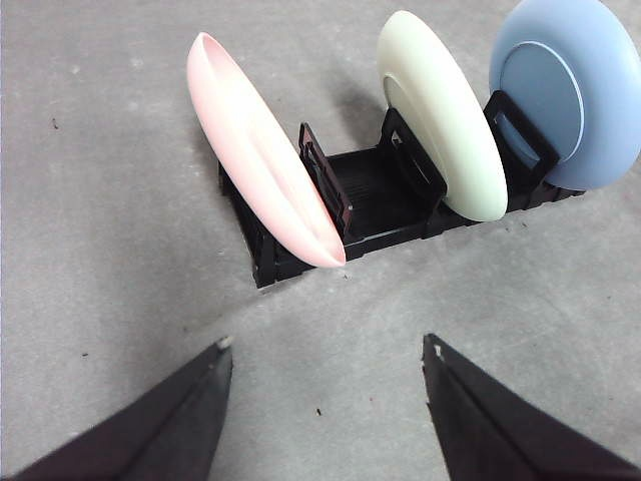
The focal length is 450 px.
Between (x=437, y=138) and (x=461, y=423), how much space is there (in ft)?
0.91

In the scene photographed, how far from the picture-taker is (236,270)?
40.3 cm

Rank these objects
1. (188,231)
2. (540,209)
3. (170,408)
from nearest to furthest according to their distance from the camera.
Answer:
1. (170,408)
2. (188,231)
3. (540,209)

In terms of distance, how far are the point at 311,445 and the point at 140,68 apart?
442 mm

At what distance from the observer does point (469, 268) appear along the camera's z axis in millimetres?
444

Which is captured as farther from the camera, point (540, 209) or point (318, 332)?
point (540, 209)

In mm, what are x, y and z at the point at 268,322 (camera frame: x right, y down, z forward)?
(-50, 68, 381)

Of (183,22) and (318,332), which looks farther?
(183,22)

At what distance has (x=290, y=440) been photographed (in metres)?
0.34

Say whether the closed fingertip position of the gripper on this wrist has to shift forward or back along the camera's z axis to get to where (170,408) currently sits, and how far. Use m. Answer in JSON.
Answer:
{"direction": "back", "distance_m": 0.037}

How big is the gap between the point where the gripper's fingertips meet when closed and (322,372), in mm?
254

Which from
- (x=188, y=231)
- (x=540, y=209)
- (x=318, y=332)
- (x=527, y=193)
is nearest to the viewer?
(x=318, y=332)

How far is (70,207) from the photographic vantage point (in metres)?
0.41

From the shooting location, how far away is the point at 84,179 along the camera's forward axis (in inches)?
16.81

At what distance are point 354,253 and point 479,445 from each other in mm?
336

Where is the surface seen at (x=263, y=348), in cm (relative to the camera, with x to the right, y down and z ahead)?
(-5.2, 8.7, 36.8)

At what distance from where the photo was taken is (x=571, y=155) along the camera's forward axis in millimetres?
396

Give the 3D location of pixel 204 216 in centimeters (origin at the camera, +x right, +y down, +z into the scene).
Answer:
(-11.6, -2.3, 42.7)

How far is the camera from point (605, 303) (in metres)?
0.45

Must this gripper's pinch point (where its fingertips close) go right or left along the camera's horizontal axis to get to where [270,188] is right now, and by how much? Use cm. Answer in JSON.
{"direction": "left", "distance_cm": 3.5}

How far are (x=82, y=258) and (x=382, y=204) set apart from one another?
27.7cm

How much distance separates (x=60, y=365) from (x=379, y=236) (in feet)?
0.91

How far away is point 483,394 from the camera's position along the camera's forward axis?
0.293ft

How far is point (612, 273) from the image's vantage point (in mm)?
471

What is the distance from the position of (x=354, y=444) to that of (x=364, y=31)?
0.54 m

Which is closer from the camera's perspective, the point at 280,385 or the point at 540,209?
the point at 280,385

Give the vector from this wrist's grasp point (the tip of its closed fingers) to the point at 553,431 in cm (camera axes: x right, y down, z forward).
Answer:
(3.7, 0.2, -4.7)
